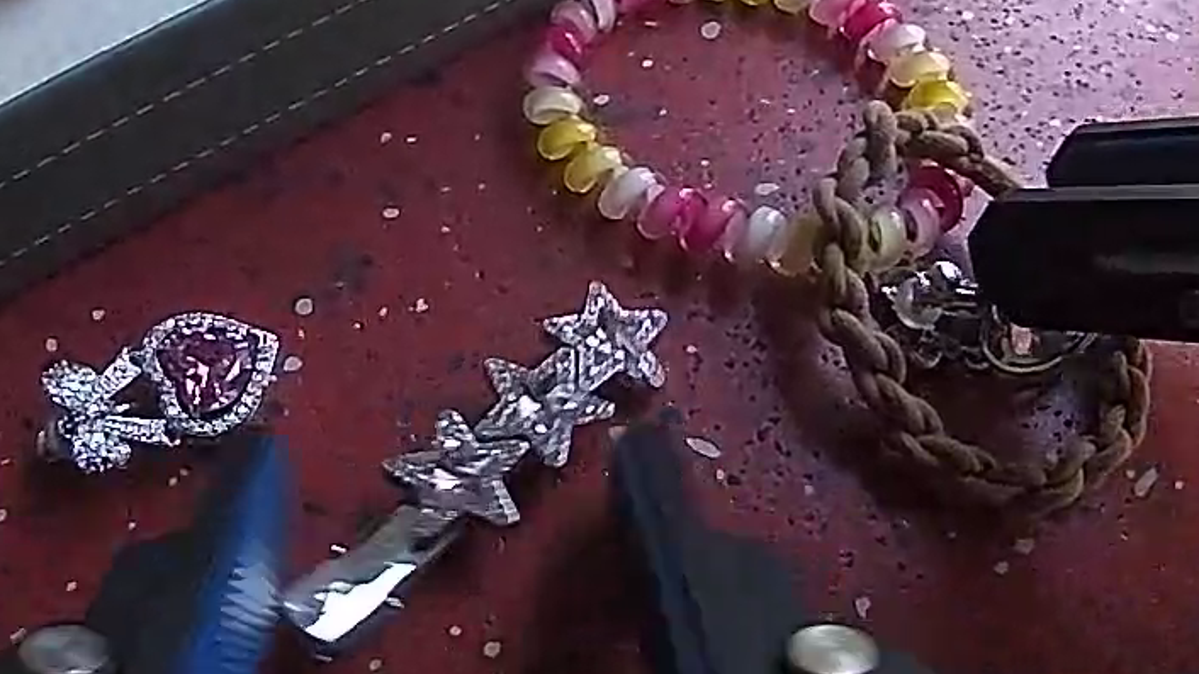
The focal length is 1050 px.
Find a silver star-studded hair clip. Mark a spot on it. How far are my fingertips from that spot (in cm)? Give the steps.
Where the fingertips would meet: pixel (449, 457), depth ≈ 13.1 cm
Silver star-studded hair clip: pixel (452, 481), depth ≈ 12.4 cm
Forward = object depth - fingertip depth = 12.4 - 13.1 = -0.7 cm
Right of the fingertips ≈ 0.0 cm
Down from the fingertips ≈ 0.1 cm
Distance = sqrt(forward^2 + right^2 + down^2) = sqrt((-0.7)^2 + 0.0^2 + 0.1^2) = 0.7 cm
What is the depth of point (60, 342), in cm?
14.8
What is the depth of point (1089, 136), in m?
0.129
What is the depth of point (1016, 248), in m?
0.122
